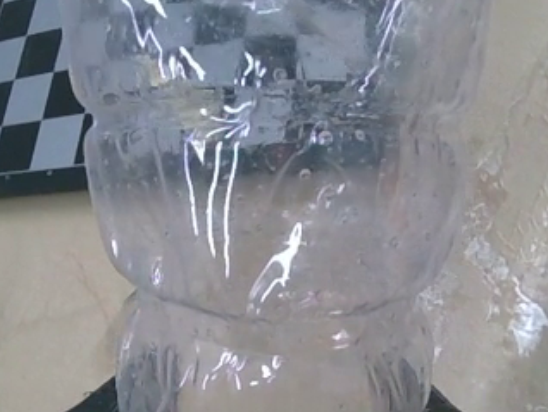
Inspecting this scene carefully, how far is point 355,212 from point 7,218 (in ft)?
1.36

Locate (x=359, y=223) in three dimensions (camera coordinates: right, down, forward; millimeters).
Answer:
(11, 2, 83)

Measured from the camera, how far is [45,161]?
42.7cm

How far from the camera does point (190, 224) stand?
3.33 inches

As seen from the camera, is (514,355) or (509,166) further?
(509,166)

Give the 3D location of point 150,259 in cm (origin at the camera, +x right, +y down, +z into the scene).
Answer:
(-1.6, 0.7, 8.9)

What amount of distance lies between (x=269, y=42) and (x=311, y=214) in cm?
2.2

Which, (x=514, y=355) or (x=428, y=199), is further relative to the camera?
(x=514, y=355)

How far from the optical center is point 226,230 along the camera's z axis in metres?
0.08

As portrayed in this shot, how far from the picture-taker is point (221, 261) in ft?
0.27

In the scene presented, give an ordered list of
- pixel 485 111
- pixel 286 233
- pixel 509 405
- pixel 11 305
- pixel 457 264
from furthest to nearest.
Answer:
pixel 11 305 → pixel 485 111 → pixel 457 264 → pixel 509 405 → pixel 286 233

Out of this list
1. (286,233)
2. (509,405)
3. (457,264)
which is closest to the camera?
(286,233)

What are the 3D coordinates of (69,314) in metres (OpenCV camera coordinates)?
(-0.120, 0.064, 0.398)

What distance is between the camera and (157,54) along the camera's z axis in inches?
3.45

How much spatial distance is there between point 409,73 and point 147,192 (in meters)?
0.04

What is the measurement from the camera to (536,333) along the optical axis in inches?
11.02

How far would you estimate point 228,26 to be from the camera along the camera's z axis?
0.09m

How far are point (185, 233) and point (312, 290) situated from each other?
18 mm

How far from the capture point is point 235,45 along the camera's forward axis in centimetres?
8.5

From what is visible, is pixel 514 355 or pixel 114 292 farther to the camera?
pixel 114 292

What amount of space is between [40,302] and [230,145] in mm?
362

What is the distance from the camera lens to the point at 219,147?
83 millimetres
